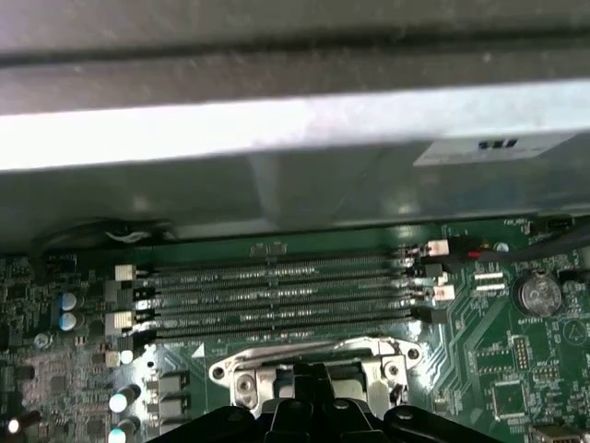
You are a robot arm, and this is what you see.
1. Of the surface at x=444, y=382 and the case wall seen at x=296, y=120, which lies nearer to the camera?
The case wall seen at x=296, y=120.
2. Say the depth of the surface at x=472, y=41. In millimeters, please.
About 36 millimeters.
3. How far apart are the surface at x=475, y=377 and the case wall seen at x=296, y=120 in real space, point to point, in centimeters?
About 18.6 centimeters.
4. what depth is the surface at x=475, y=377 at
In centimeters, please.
About 17.6 centimeters.
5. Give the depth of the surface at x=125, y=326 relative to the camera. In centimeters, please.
About 15.6 centimeters.
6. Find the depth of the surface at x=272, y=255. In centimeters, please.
About 18.0 centimeters.
